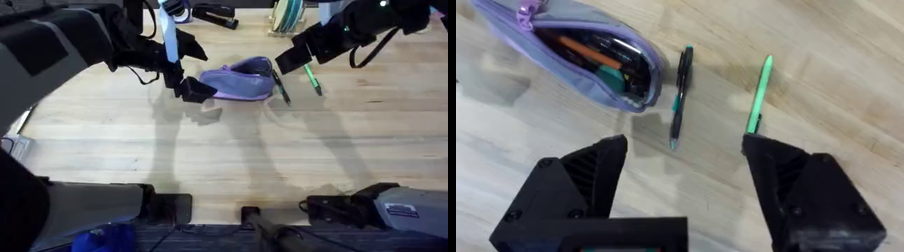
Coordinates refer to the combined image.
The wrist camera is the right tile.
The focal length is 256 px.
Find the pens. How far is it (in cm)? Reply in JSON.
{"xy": [680, 94], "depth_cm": 35.5}
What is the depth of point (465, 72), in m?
0.336
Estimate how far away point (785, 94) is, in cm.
37.2
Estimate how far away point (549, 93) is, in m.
0.348
